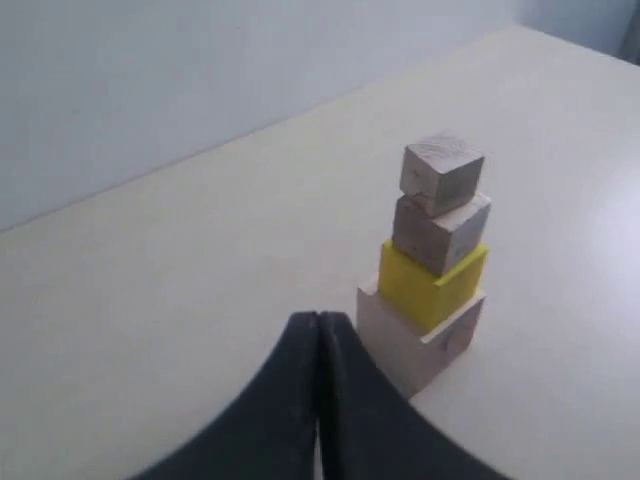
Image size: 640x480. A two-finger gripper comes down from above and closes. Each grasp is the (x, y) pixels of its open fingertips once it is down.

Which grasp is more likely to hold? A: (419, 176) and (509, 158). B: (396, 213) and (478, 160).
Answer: B

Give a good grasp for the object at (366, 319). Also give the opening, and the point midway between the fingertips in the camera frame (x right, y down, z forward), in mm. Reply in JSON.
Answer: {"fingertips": [[385, 177], [493, 190]], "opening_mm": 75, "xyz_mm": [86, -24, 353]}

